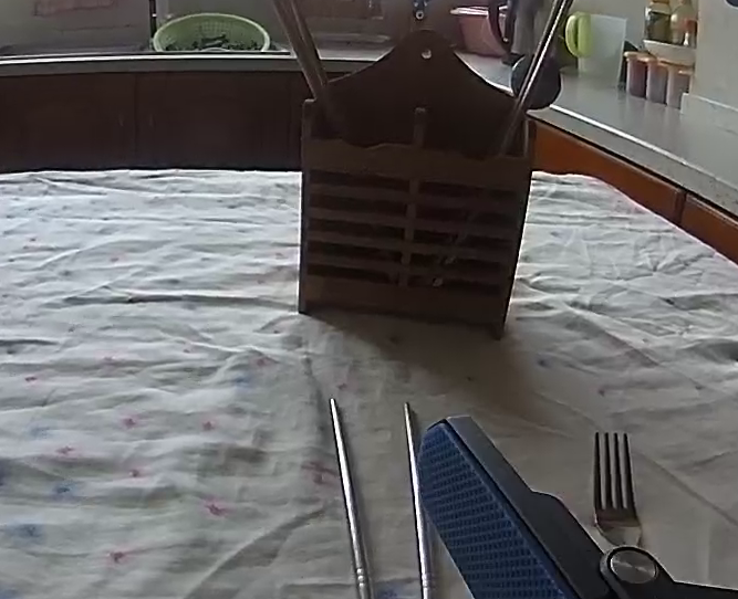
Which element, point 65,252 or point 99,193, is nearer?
point 65,252

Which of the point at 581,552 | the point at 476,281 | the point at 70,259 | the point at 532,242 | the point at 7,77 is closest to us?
the point at 581,552

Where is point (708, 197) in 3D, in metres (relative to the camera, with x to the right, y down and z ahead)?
(0.413, -0.102, 0.732)

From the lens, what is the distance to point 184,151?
1.506 meters

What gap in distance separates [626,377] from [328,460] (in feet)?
0.691

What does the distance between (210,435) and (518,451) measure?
0.154m

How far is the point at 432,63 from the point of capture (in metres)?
0.447

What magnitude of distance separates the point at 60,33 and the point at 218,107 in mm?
722

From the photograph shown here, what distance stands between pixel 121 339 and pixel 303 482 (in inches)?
6.29

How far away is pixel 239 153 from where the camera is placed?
1.538 m

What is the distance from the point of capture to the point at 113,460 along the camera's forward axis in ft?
0.950

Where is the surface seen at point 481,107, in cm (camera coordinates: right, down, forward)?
(8.2, -12.6, 45.3)

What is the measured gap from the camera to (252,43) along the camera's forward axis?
1694mm

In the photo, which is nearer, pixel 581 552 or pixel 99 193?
pixel 581 552

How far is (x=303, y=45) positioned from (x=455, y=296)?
0.632 feet

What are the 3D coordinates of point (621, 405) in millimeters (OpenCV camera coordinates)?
(154, 63, 386)

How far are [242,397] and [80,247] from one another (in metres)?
0.248

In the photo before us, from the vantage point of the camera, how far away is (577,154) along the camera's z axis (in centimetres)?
103.2

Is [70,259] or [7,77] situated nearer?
[70,259]

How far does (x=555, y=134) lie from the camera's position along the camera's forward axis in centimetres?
108.7

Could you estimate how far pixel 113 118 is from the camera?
1427 millimetres

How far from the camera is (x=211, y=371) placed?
1.219 ft

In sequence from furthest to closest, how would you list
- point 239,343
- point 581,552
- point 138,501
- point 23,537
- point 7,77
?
1. point 7,77
2. point 239,343
3. point 138,501
4. point 23,537
5. point 581,552
